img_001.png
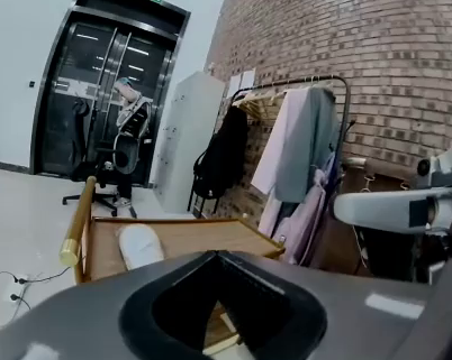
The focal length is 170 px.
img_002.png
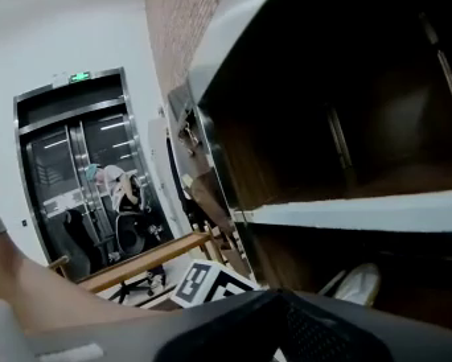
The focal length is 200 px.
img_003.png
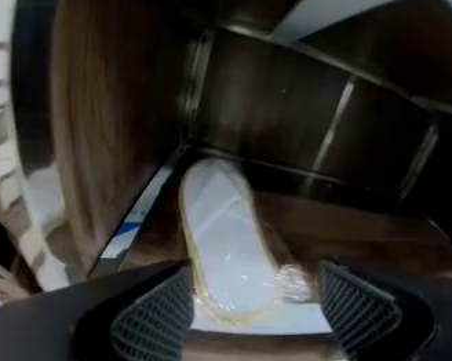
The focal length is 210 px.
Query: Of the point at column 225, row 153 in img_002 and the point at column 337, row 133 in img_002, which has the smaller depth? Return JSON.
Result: {"answer": "point at column 225, row 153 in img_002"}
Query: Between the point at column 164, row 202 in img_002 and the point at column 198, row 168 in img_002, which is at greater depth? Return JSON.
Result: {"answer": "point at column 164, row 202 in img_002"}
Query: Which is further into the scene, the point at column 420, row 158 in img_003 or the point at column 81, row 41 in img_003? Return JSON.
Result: {"answer": "point at column 420, row 158 in img_003"}
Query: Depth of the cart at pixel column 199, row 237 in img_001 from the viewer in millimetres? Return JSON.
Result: {"answer_mm": 591}
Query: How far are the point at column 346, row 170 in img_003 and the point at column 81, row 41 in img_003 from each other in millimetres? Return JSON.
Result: {"answer_mm": 541}
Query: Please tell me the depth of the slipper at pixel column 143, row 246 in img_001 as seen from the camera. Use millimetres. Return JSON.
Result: {"answer_mm": 393}
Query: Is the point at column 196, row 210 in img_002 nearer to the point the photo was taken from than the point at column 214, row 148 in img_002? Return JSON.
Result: {"answer": false}
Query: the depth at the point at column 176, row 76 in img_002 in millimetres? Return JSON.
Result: {"answer_mm": 2323}
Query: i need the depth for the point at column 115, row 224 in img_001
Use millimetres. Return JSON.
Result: {"answer_mm": 484}
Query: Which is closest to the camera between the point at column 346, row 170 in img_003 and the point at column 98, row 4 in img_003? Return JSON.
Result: {"answer": "point at column 98, row 4 in img_003"}
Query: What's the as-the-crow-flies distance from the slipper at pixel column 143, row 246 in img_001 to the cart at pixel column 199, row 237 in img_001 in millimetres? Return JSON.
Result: {"answer_mm": 232}
